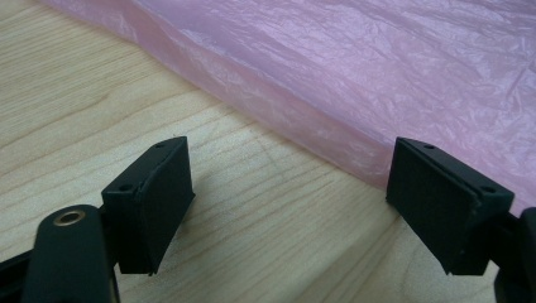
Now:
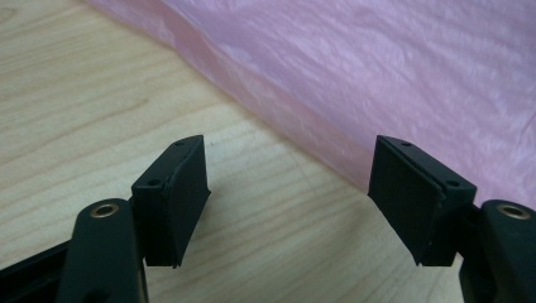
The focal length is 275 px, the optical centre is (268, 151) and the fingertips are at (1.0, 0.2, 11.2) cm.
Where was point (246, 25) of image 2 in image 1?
[209, 13]
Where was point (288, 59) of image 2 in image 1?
[255, 45]
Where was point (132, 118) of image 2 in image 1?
[91, 115]
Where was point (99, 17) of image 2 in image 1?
[55, 16]
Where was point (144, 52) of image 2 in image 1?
[103, 48]
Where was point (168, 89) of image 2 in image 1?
[129, 82]
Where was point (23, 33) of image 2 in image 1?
out of view
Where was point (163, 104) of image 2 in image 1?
[124, 98]
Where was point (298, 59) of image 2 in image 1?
[266, 45]
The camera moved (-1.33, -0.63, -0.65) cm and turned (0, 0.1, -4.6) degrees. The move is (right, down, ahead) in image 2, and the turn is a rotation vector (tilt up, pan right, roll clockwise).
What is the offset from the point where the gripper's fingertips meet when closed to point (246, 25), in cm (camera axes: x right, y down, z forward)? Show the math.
Same point in image 1: (209, 13)
Lens distortion: small
Without the rotation = (209, 13) rotated by (0, -0.1, 4.6) degrees = (220, 9)
Disparity in x = 220 - 246 = -26 px
Pixels from centre = 220 - 268 = -48 px
Depth = (focal length · move right - pixels from centre · move ahead) / disparity = (275 · (-1.33) - (-48) · (-0.65)) / (-26) = (-365.75 - 31.2) / (-26) = -396.95 / (-26) = 15.3 cm
Right of the camera = (x - centre x) · depth / focal length = (246 - 268) · 15.3 / 275 = -1.2 cm
Down from the camera = (y - centre y) · depth / focal length = (25 - 151) · 15.3 / 275 = -7.0 cm
Offset = (right, down, depth) - fingertips = (-1.2, -7.0, 15.3) - (1.0, 0.2, 11.2) = (-2.2, -7.2, 4.1) cm
Would the fingertips close on that exact spot? no
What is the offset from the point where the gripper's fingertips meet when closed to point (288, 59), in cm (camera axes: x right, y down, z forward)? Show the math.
Same point in image 1: (255, 45)
Lens distortion: small
Without the rotation = (255, 45) rotated by (0, -0.1, 4.6) degrees = (263, 44)
Disparity in x = 263 - 288 = -25 px
Pixels from centre = 263 - 268 = -5 px
Depth = (focal length · move right - pixels from centre · move ahead) / disparity = (275 · (-1.33) - (-5) · (-0.65)) / (-25) = (-365.75 - 3.25) / (-25) = -369 / (-25) = 14.8 cm
Right of the camera = (x - centre x) · depth / focal length = (288 - 268) · 14.8 / 275 = 1.1 cm
Down from the camera = (y - centre y) · depth / focal length = (59 - 151) · 14.8 / 275 = -5.0 cm
Offset = (right, down, depth) - fingertips = (1.1, -5.0, 14.8) - (1.0, 0.2, 11.2) = (0.1, -5.2, 3.6) cm
Would the fingertips close on that exact spot? no
